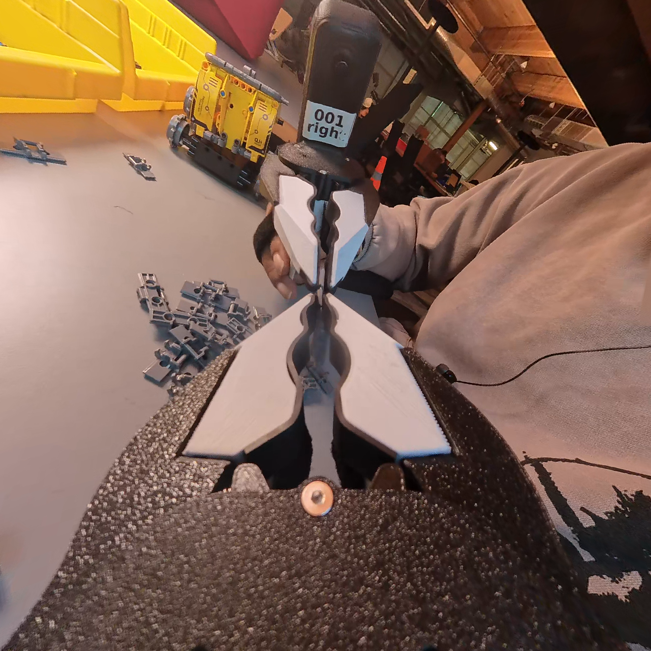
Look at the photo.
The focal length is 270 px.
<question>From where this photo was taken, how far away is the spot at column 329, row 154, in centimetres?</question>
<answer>About 23.3 cm</answer>
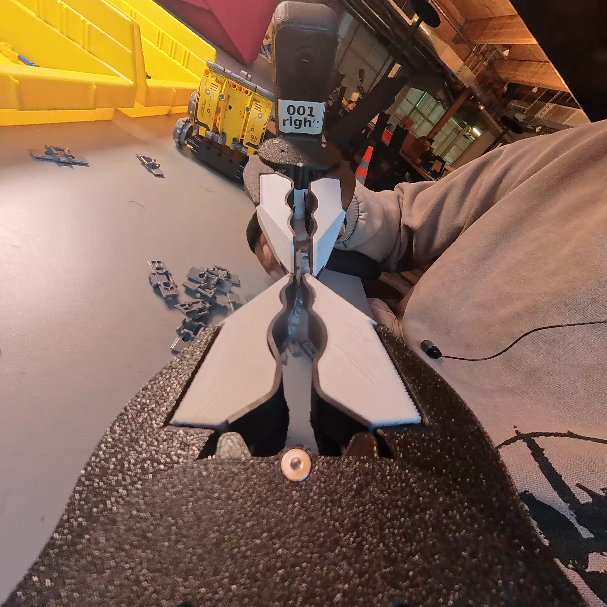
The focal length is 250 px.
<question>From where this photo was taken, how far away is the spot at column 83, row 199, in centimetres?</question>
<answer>About 21.8 cm</answer>
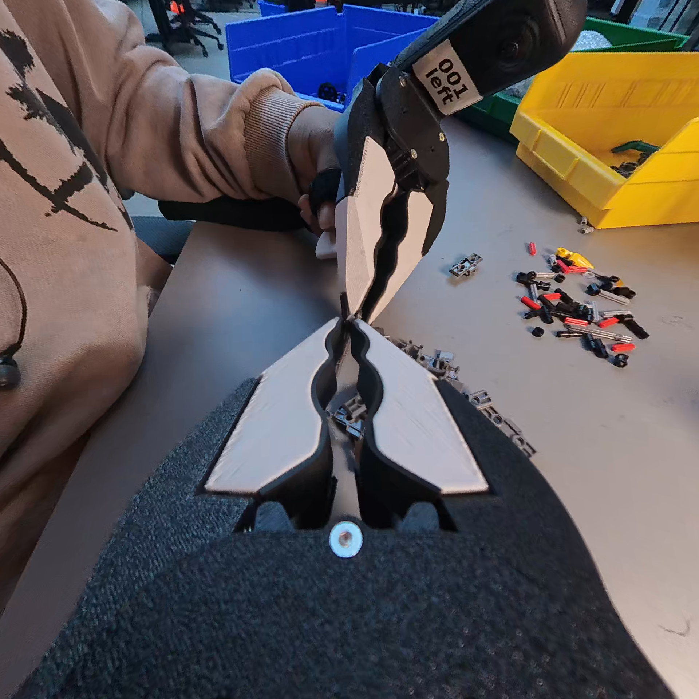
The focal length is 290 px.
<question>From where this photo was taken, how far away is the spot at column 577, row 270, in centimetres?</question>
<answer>About 27.2 cm</answer>
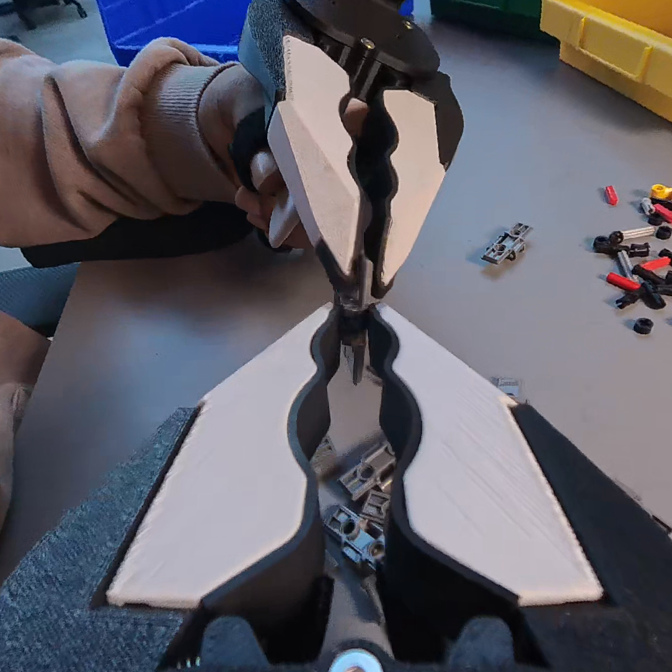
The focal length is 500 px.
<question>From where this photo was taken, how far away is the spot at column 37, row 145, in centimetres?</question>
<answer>About 31.9 cm</answer>
